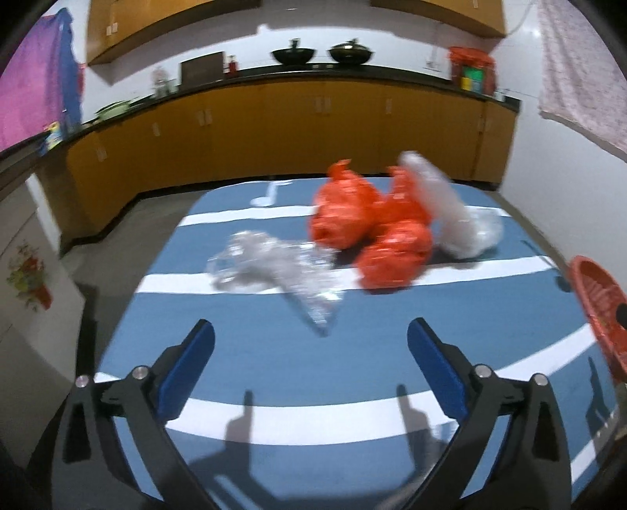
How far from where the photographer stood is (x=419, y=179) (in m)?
0.20

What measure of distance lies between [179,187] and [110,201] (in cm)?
59.3

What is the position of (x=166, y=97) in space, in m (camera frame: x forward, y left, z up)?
(1.135, 0.987, 1.075)

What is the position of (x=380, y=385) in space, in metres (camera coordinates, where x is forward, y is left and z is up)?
(0.150, -0.049, -0.092)

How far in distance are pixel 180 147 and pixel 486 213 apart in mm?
1768

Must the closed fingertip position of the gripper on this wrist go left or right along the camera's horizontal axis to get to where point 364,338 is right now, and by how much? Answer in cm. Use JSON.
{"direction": "right", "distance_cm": 4.2}

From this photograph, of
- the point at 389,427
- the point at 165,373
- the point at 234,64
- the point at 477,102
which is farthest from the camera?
the point at 234,64

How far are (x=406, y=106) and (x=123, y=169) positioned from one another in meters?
2.07

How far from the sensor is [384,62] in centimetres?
143.5

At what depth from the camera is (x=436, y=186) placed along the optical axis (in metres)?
0.19

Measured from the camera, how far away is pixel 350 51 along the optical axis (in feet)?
3.71

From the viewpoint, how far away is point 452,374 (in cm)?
6.7

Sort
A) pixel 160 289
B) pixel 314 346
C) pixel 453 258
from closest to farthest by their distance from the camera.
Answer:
pixel 314 346 < pixel 160 289 < pixel 453 258

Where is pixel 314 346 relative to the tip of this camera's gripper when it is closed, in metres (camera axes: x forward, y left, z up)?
(0.047, -0.002, -0.036)

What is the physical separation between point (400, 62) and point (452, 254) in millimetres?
2083

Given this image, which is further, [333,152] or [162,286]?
[333,152]

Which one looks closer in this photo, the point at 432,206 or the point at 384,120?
the point at 432,206

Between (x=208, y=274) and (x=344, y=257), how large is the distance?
0.15 meters

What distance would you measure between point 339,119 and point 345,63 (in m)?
0.49

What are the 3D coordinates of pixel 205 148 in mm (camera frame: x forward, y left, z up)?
(1415, 731, 737)

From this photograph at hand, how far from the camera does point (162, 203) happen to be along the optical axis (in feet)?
5.02

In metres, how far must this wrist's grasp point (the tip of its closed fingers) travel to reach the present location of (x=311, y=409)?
0.07

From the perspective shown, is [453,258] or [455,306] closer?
[455,306]

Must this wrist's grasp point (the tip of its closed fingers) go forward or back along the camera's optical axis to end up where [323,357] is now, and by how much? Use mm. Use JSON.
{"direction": "forward", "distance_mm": 40}

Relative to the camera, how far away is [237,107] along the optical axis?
1253 mm

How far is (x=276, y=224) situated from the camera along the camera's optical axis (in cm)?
31.2

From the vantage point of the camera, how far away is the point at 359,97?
123.1cm
